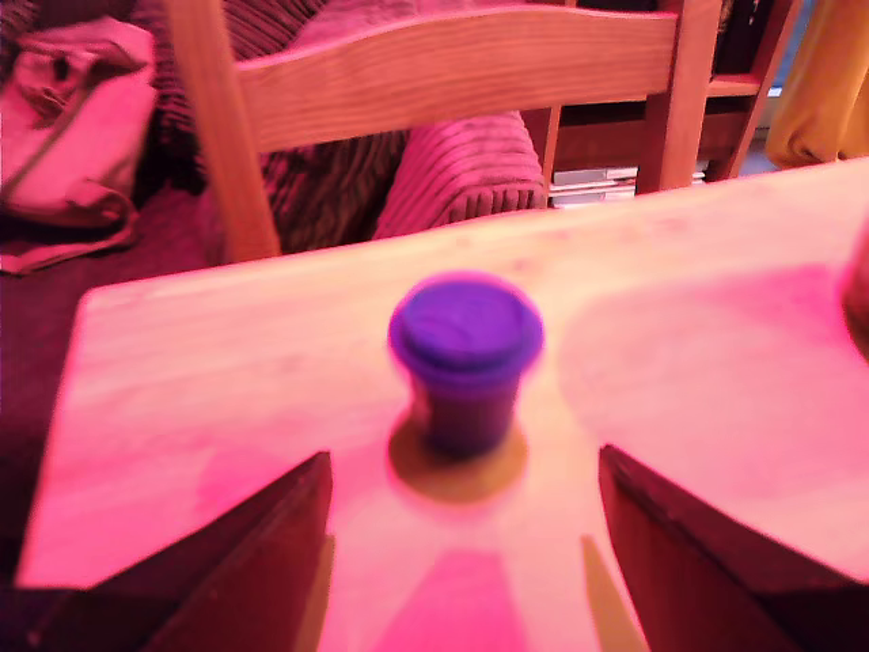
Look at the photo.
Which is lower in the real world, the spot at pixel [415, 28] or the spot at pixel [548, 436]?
the spot at pixel [548, 436]
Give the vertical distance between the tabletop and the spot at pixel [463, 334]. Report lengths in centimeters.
about 4.5 cm
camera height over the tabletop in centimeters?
about 13.7 cm
